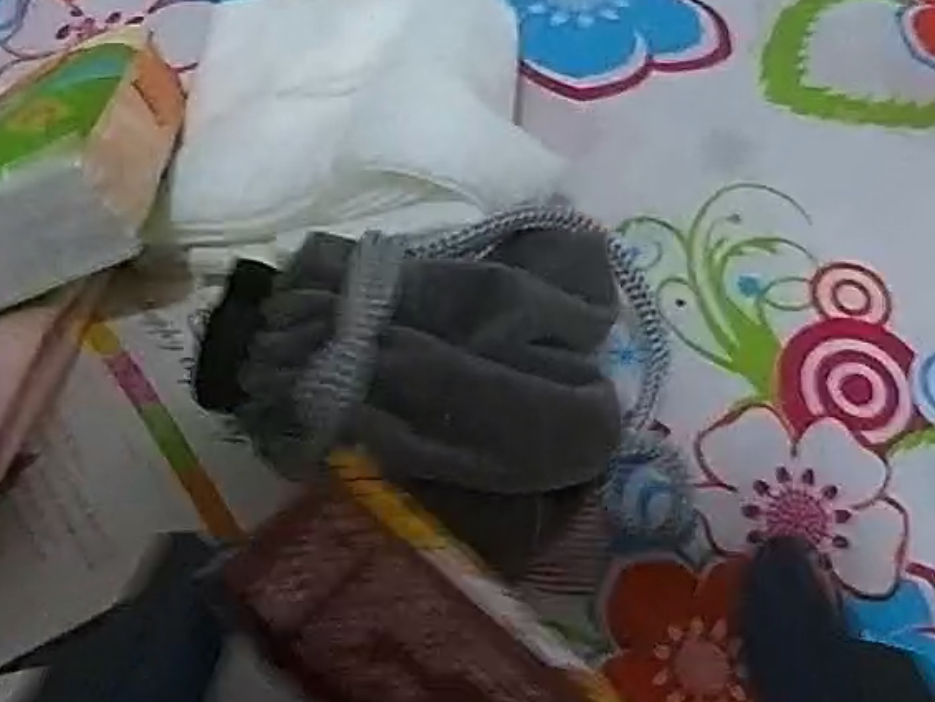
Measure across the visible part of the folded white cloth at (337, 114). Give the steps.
Physical span ≈ 6.9 cm
Edges: (179, 147), (518, 77)
Span in pixels = √((518 − 179)² + (147 − 77)²) = 346 px
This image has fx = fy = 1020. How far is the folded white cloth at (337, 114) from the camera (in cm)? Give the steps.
Distance from the camera = focal length × physical span ÷ span in pixels = 1020 × 6.9 ÷ 346 = 20.3 cm
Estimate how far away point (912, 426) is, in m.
0.175
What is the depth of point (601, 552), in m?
0.161
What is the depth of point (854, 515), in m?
0.163
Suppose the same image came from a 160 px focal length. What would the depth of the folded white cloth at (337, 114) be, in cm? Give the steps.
Distance from the camera = focal length × physical span ÷ span in pixels = 160 × 6.9 ÷ 346 = 3.2 cm
